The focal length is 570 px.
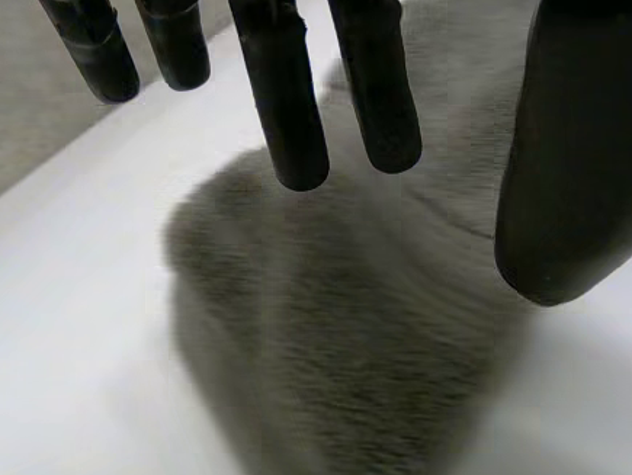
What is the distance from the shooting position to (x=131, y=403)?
221mm

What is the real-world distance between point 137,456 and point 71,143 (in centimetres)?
51.0

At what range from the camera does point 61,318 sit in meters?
0.294

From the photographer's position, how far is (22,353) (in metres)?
0.286

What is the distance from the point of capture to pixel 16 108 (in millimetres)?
602

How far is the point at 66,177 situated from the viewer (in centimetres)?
52.4

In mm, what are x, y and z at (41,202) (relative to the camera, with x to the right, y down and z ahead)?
(-230, -29, 496)

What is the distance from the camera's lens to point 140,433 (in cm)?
20.8

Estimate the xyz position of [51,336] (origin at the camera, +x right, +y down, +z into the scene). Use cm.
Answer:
(-12.8, 4.8, 28.5)

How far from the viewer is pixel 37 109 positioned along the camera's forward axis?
2.010ft

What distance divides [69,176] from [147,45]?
214 millimetres

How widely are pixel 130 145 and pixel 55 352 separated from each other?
0.254 metres

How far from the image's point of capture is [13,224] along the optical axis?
0.484 m

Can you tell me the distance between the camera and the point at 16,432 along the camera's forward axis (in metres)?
0.237

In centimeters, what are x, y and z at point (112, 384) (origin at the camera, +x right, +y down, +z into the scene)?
(-8.2, 5.9, 23.4)
